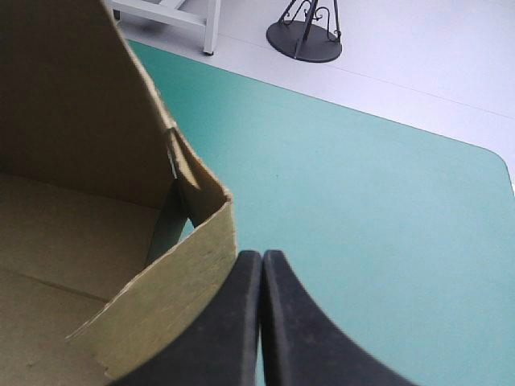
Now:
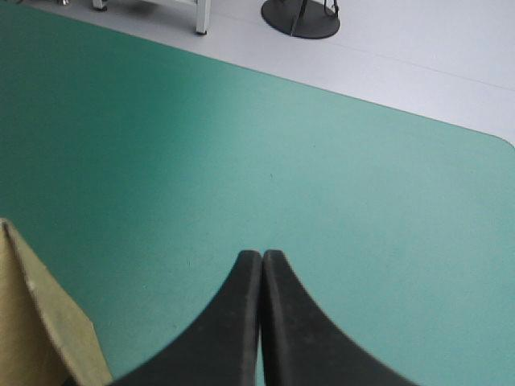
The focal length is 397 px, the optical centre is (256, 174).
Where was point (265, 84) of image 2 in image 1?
[272, 94]
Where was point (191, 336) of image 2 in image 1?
on the gripper
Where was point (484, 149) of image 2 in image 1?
[475, 160]
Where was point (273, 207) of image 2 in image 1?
[278, 203]
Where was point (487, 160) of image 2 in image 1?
[478, 170]
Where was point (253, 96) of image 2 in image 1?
[260, 104]
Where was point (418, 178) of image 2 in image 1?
[413, 183]
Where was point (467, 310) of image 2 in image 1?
[456, 302]
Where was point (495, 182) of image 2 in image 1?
[485, 190]
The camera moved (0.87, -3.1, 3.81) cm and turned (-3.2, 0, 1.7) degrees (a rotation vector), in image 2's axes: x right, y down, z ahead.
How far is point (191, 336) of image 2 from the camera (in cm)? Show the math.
Match in image 1: it moves with the camera, so can't triangulate
Depth by eye: about 7.4 cm
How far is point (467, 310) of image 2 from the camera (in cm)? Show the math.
Match in image 1: (456, 302)
Lens distortion: small
Corrected for the turn = (456, 302) rotated by (3.2, 0, -1.7) degrees = (456, 272)
Disparity in y = 272 - 310 = -38 px
Pixels from centre = 272 - 174 = 98 px
Depth = (focal length * move down - pixels from centre * move ahead) / disparity = (397 * (-3.1) - 98 * 3.81) / (-38) = (-1230.7 - 373.38) / (-38) = -1604.08 / (-38) = 42.2 cm
